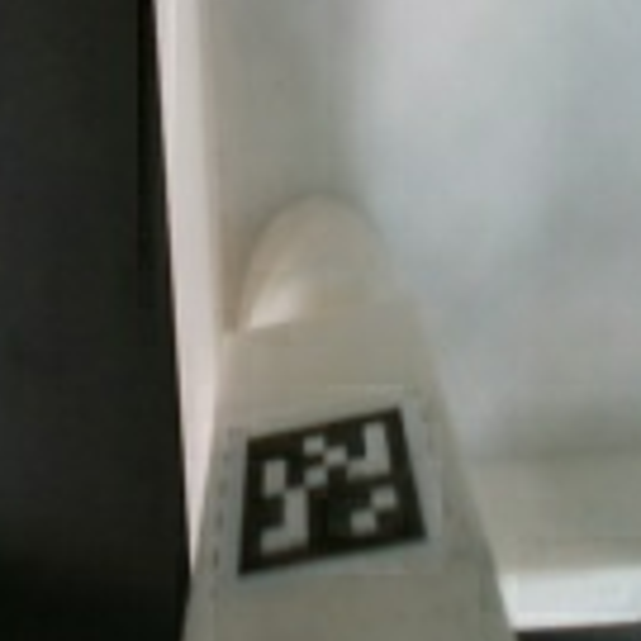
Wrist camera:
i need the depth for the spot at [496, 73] 0.148 m.
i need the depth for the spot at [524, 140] 0.151 m.
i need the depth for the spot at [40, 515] 0.162 m.
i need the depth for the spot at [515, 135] 0.151 m.
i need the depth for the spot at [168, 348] 0.157 m.
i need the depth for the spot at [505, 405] 0.163 m.
